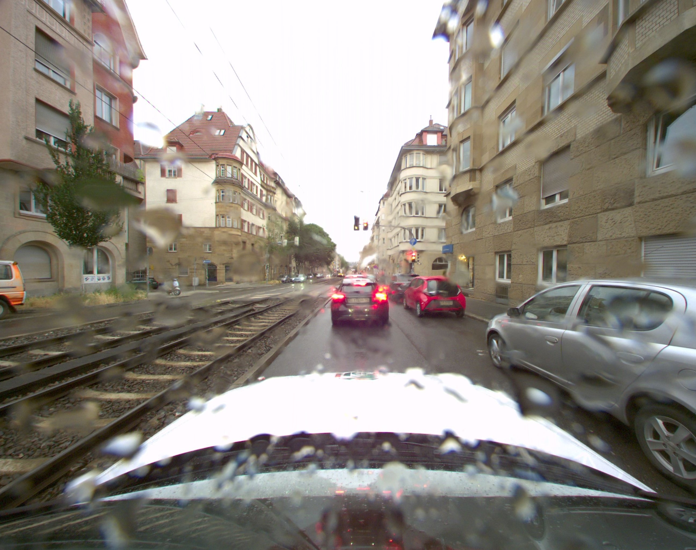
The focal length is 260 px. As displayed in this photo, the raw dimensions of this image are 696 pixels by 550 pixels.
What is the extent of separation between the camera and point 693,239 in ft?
17.4

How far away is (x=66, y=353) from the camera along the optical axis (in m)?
4.86

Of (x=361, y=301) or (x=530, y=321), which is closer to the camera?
(x=530, y=321)

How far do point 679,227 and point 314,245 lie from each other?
5566 cm

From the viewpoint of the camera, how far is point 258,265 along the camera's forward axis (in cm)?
4306

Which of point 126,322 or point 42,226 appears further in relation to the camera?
point 42,226

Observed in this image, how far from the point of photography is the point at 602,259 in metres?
7.11

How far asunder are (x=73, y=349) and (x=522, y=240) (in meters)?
14.2

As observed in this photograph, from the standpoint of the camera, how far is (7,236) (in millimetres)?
12138

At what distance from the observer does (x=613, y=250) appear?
6.83 meters

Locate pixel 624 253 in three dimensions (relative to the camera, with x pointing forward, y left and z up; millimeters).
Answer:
(6534, -6821, 482)

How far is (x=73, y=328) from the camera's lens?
7.09 m

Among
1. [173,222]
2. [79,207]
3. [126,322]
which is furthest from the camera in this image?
[173,222]

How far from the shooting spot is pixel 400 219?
1408 inches

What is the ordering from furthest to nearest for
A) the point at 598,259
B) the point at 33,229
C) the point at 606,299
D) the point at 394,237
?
the point at 394,237
the point at 33,229
the point at 598,259
the point at 606,299

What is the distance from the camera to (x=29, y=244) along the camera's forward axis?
13.2 m

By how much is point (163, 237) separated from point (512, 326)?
136ft

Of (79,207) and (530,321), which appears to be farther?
(79,207)

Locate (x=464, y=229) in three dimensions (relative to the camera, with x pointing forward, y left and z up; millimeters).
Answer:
(16551, -7070, 2762)

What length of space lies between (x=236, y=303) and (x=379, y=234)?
1899 inches

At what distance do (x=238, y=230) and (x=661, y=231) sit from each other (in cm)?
3736

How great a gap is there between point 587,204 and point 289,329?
9.31m

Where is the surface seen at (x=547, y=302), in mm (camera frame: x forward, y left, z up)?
(3336, -2486, -371)
